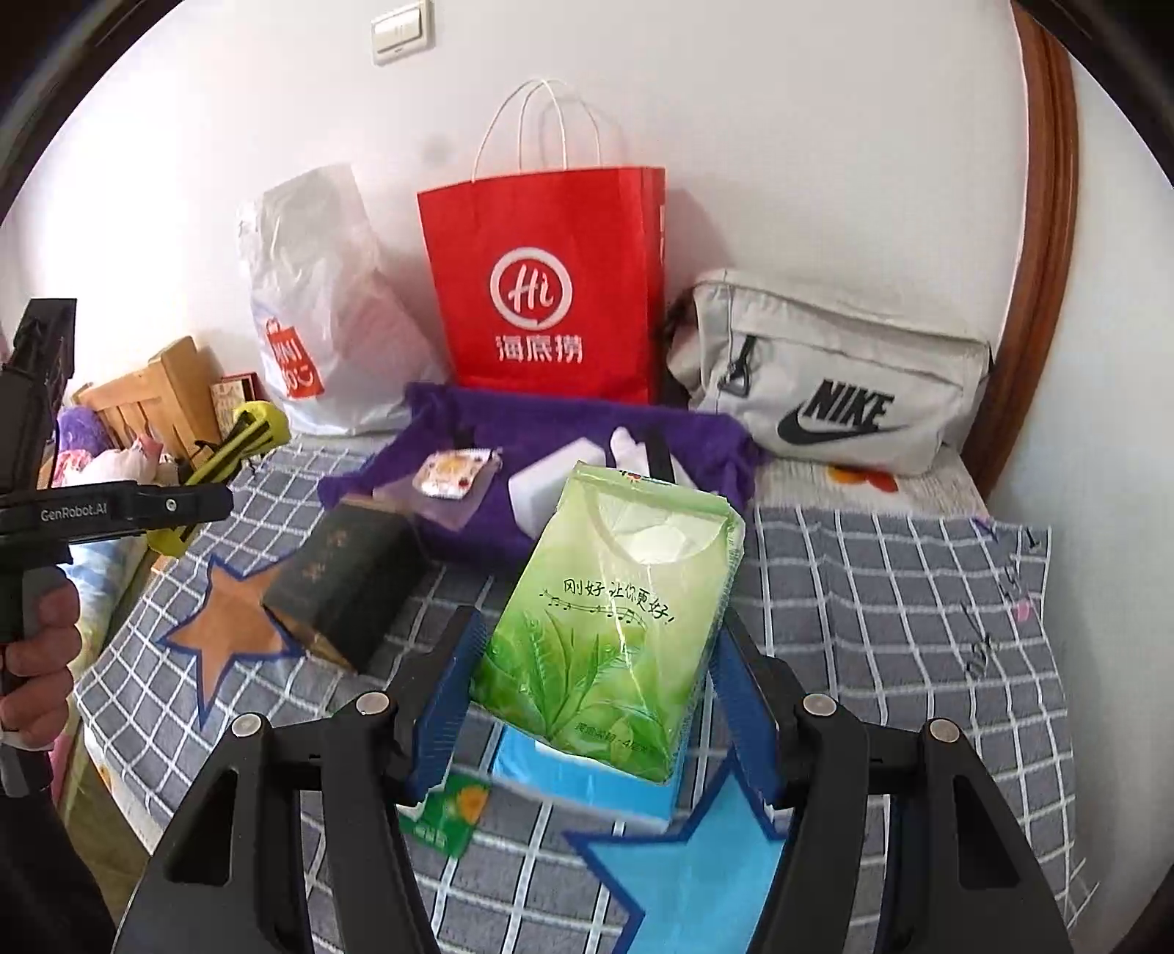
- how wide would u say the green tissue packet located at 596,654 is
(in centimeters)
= 4.8
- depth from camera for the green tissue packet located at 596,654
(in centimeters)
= 9.8
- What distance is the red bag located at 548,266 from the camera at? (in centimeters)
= 38.7
